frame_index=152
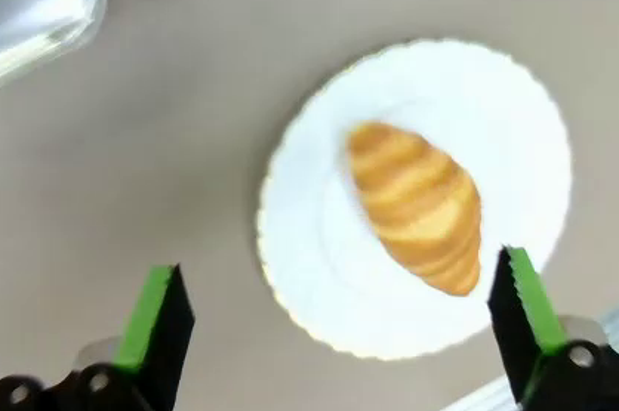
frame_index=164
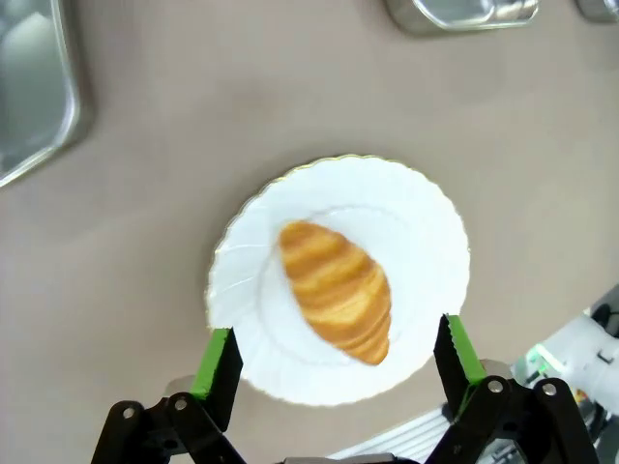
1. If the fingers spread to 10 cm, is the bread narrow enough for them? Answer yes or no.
yes
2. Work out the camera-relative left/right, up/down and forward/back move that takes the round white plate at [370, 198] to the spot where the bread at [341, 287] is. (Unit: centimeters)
left by 2.4; down by 6.3; back by 1.9
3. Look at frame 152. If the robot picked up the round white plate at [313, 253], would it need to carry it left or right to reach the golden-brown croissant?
right
